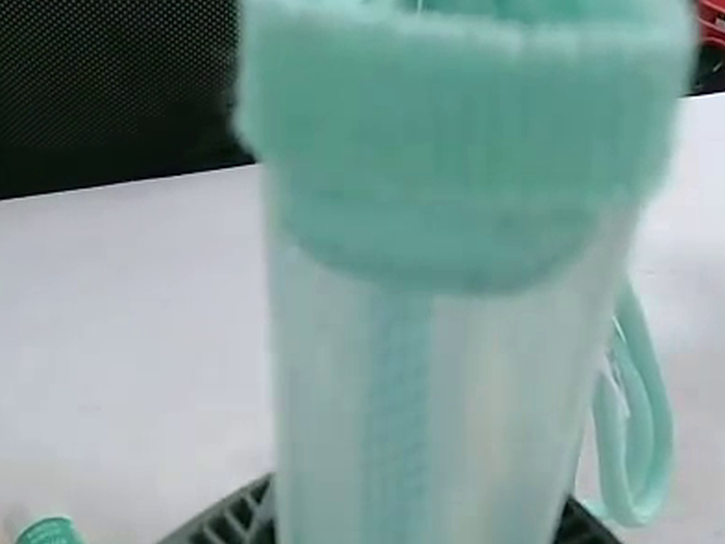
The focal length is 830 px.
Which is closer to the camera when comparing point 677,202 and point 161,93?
point 677,202

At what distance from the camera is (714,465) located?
292 mm

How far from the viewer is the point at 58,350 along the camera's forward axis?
1.191ft

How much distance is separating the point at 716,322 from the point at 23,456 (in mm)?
284

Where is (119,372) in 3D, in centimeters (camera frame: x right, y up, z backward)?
(-10.2, -4.2, -34.8)

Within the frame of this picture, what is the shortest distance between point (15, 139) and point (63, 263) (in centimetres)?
29.3

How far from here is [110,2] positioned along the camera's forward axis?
1.975 ft

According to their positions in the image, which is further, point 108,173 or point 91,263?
point 108,173

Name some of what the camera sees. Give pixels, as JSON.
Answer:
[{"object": "pouch", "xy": [455, 102]}]

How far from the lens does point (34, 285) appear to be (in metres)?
0.404

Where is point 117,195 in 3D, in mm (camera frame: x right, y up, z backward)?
(-137, 43, -468)

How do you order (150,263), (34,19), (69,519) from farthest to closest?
1. (34,19)
2. (150,263)
3. (69,519)

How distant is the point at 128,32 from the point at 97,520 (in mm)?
431

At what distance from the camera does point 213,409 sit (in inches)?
12.87

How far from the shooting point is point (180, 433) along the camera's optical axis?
1.039 ft

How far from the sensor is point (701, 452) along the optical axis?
29.7 cm

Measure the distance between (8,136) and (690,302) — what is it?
0.528m

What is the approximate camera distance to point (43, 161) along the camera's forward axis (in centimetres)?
68.1
